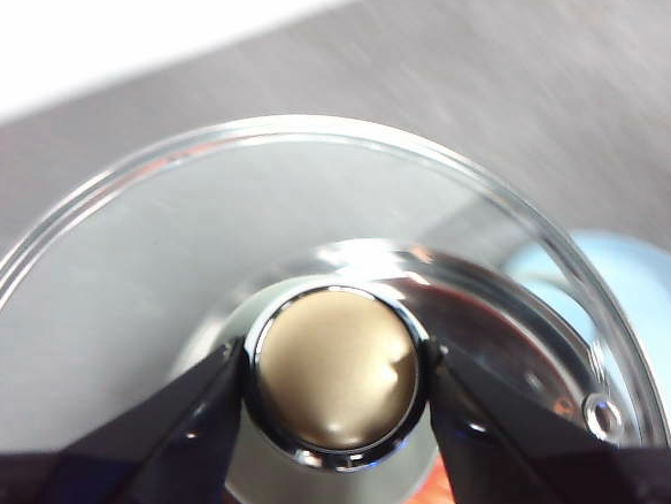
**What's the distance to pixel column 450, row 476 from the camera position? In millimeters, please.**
It's about 106mm away.

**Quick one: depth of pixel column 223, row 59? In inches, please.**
Depth: 26.6in.

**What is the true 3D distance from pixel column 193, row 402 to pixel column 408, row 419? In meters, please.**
Roughly 0.045m.

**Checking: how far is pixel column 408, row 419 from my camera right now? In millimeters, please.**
Approximately 111mm.

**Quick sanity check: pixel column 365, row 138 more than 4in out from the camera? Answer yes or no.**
yes

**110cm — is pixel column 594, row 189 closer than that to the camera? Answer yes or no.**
yes

